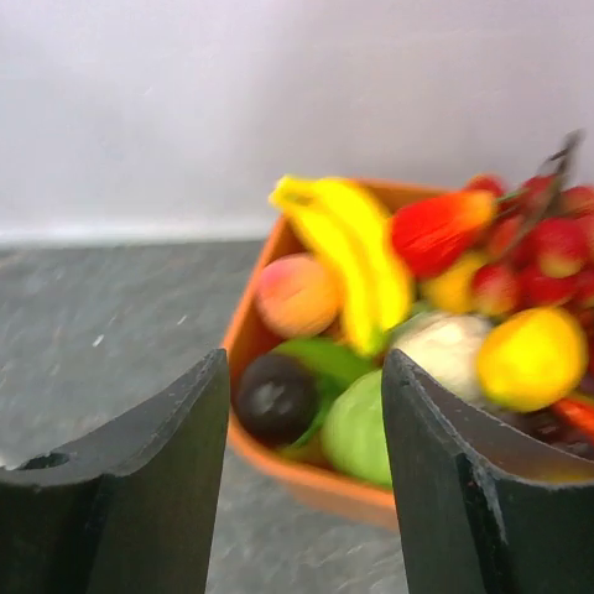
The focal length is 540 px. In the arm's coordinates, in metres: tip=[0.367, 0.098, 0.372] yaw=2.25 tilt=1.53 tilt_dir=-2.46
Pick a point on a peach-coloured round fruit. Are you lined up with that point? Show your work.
Peach-coloured round fruit: at (296, 287)
Spot straight below the gripper: (348, 582)
Error right in the image ≈ -0.025 m
Error up in the image ≈ 0.172 m
Image right, in the arm's axes = (cos(yaw), sin(yaw)) = (cos(2.25), sin(2.25)) = (-0.628, 0.778)
Image up, in the arm's axes = (-sin(yaw), cos(yaw)) = (-0.778, -0.628)
Move = error right × image right + error up × image up = -0.025 × (-0.628, 0.778) + 0.172 × (-0.778, -0.628) = (-0.118, -0.127) m
Target = tip + move = (0.367, 0.098) + (-0.118, -0.127) = (0.249, -0.029) m
Length of the move = √((-0.118)² + (-0.127)²) = 0.173 m
Lined up (within 0.02 m)? 0.173 ≥ 0.02, so no
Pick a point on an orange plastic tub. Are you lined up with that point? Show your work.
Orange plastic tub: at (329, 491)
Spot straight below the gripper: (348, 582)
Error right in the image ≈ -0.006 m
Error up in the image ≈ 0.026 m
Image right, in the arm's axes = (cos(yaw), sin(yaw)) = (cos(2.25), sin(2.25)) = (-0.628, 0.778)
Image up, in the arm's axes = (-sin(yaw), cos(yaw)) = (-0.778, -0.628)
Move = error right × image right + error up × image up = -0.006 × (-0.628, 0.778) + 0.026 × (-0.778, -0.628) = (-0.016, -0.021) m
Target = tip + move = (0.367, 0.098) + (-0.016, -0.021) = (0.351, 0.077) m
Length of the move = √((-0.016)² + (-0.021)²) = 0.026 m
Lined up (within 0.02 m)? 0.026 ≥ 0.02, so no
